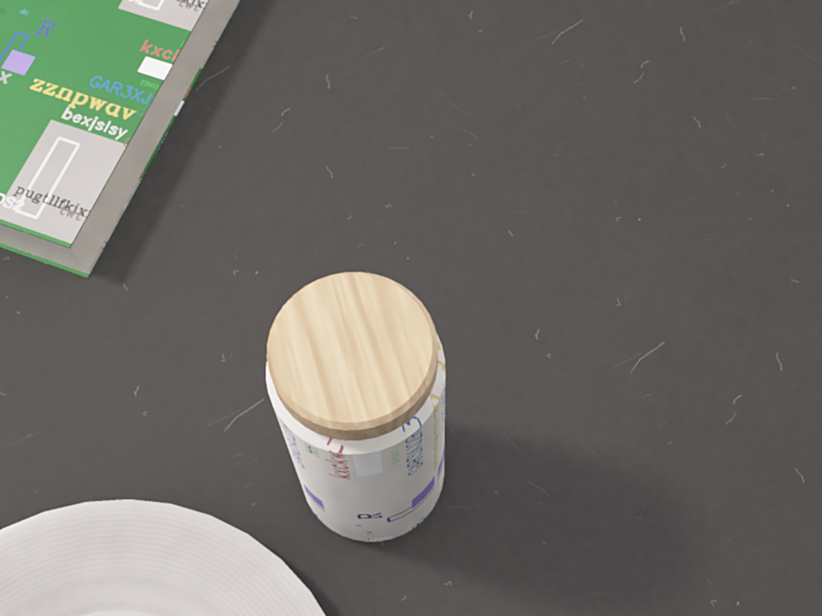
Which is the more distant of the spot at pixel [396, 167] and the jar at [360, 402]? The spot at pixel [396, 167]
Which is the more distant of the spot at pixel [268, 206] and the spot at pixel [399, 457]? The spot at pixel [268, 206]
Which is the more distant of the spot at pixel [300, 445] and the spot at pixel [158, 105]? The spot at pixel [158, 105]
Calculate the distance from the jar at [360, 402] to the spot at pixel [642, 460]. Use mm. 194 millimeters
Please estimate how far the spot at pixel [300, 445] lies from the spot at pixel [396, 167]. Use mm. 224 millimeters
